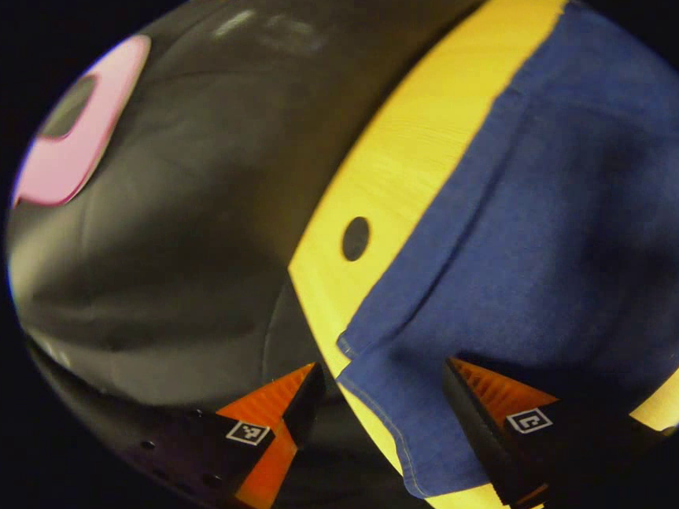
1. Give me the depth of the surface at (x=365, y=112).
around 32.1 centimeters
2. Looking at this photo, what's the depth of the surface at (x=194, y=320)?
around 38.9 centimeters
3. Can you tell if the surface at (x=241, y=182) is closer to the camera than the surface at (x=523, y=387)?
no
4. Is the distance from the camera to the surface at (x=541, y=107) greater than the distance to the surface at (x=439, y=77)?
no
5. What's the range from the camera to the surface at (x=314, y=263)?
around 35.5 centimeters
